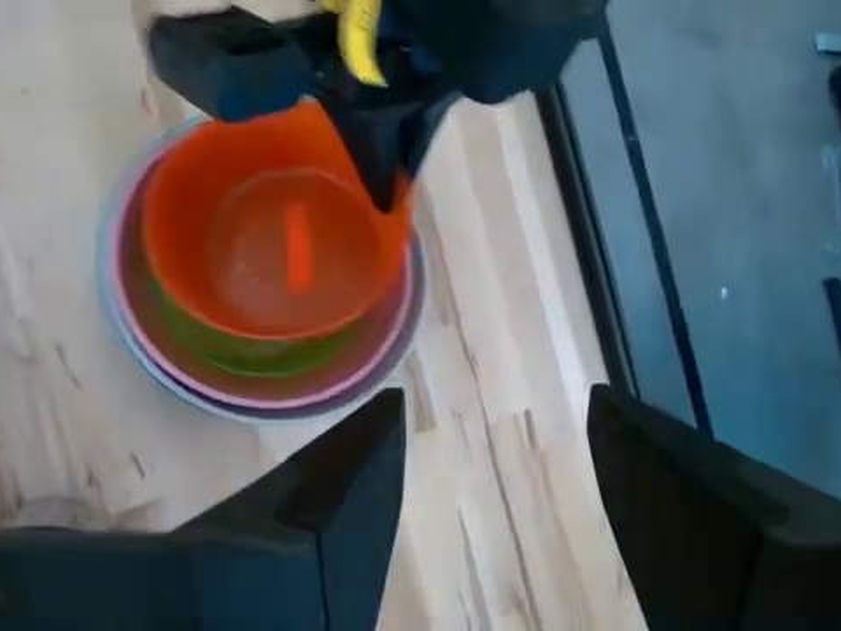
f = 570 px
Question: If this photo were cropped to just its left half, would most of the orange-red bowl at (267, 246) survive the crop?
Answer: Yes

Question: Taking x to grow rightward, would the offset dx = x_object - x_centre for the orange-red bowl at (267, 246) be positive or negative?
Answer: Negative

